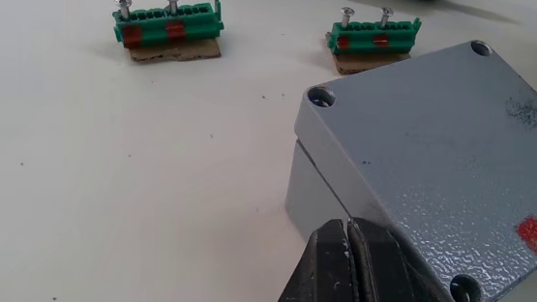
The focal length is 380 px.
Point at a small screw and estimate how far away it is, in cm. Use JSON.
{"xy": [123, 2], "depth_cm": 16.0}
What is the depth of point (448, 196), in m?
0.098
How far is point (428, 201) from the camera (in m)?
0.095
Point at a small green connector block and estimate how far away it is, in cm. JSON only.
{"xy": [360, 37], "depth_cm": 19.1}
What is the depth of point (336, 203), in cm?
11.1
